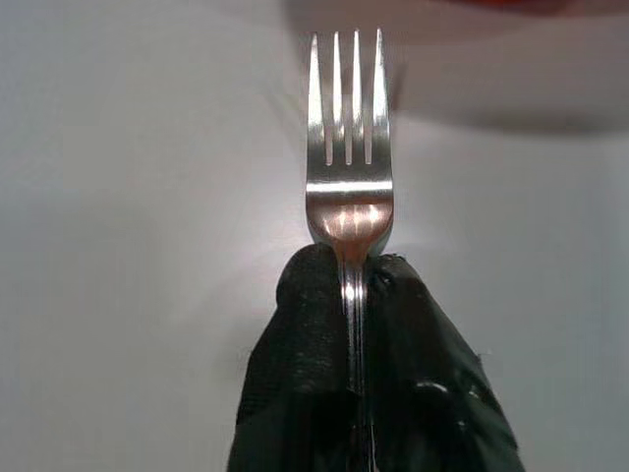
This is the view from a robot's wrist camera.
Depth reading at the fork @ (350,187)? Reply in plain English.
Answer:
Relative to the camera, the fork @ (350,187) sits at a depth of 10.7 centimeters.
The surface at (549,212): more than 8 centimeters from the lens or not?
Answer:
Yes.
What is the distance between the camera and the surface at (281,125)? Reply in plain English.
Answer:
The scene depth at the surface at (281,125) is 12.3 centimeters.
The surface at (125,279) is how far from the camera? Reply in plain English.
Answer:
The camera is separated from the surface at (125,279) by 11.1 centimeters.
Distance between the surface at (94,192) and the fork @ (350,187) please
Reply in plain English.
Answer:
The direct distance between the surface at (94,192) and the fork @ (350,187) works out to 7.7 centimeters.
Distance of the surface at (298,128) from the lens? Reply in plain English.
Answer:
Judging by eye, the surface at (298,128) is 12.2 centimeters from the camera.
Work out how far the surface at (374,72) is from the surface at (298,128). Reply in plain English.
Answer:
The estimated distance from the surface at (298,128) to the surface at (374,72) is 2.9 centimeters.
What depth would a depth sensor at the camera report for the surface at (94,192)? Reply in plain English.
Answer:
The scene depth at the surface at (94,192) is 12.0 centimeters.
